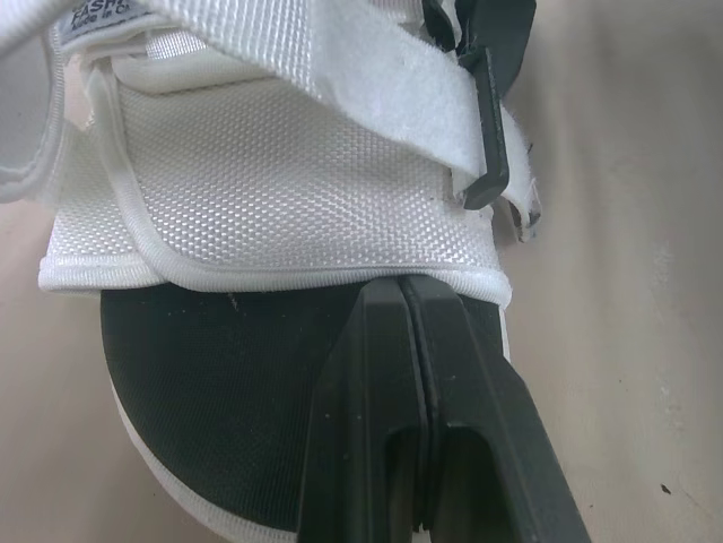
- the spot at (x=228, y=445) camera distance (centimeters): 8.9
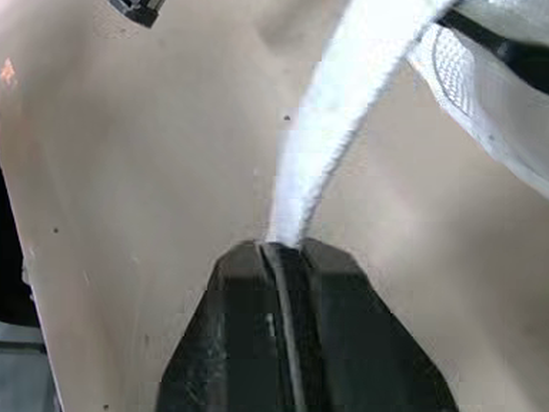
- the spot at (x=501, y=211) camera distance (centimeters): 11.6
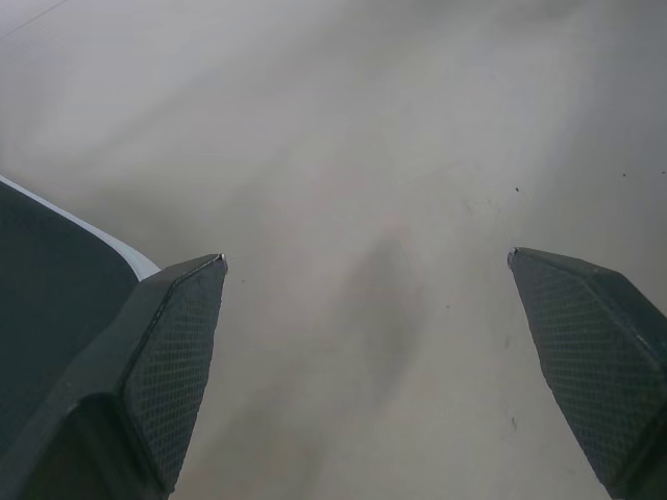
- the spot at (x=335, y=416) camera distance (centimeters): 12.9
